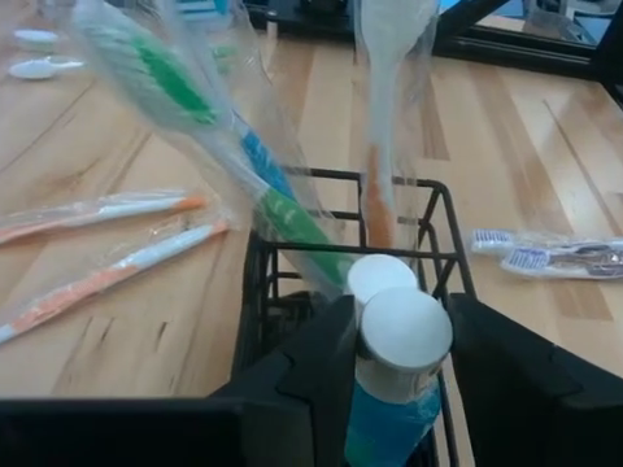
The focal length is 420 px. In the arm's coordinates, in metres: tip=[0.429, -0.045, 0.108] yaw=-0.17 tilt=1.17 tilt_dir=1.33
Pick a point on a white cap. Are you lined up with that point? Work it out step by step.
White cap: pixel (380, 273)
Going straight down, the gripper lands at: (406, 310)
Offset right in the picture ≈ -0.008 m
Offset up in the picture ≈ 0.010 m
Picture right, in the arm's axes = (cos(yaw), sin(yaw)) = (cos(-0.17), sin(-0.17)) = (0.986, -0.169)
Picture up, in the arm's axes = (-sin(yaw), cos(yaw)) = (0.169, 0.986)
Move = offset right × picture right + offset up × picture up = -0.008 × (0.986, -0.169) + 0.010 × (0.169, 0.986) = (-0.006, 0.011) m
Target = tip + move = (0.429, -0.045) + (-0.006, 0.011) = (0.423, -0.034) m
Distance to move = √((-0.006)² + 0.011²) = 0.013 m
Lined up (within 0.02 m)? 0.013 < 0.02, so yes
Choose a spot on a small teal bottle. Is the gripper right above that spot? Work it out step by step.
Small teal bottle: pixel (406, 335)
Going straight down, the gripper lands at: (406, 310)
Offset right in the picture ≈ -0.003 m
Offset up in the picture ≈ -0.013 m
Picture right, in the arm's axes = (cos(yaw), sin(yaw)) = (cos(-0.17), sin(-0.17)) = (0.986, -0.169)
Picture up, in the arm's axes = (-sin(yaw), cos(yaw)) = (0.169, 0.986)
Move = offset right × picture right + offset up × picture up = -0.003 × (0.986, -0.169) + (-0.013) × (0.169, 0.986) = (-0.005, -0.012) m
Target = tip + move = (0.429, -0.045) + (-0.005, -0.012) = (0.424, -0.057) m
Distance to move = √((-0.005)² + (-0.012)²) = 0.013 m
Lined up (within 0.02 m)? 0.013 < 0.02, so yes
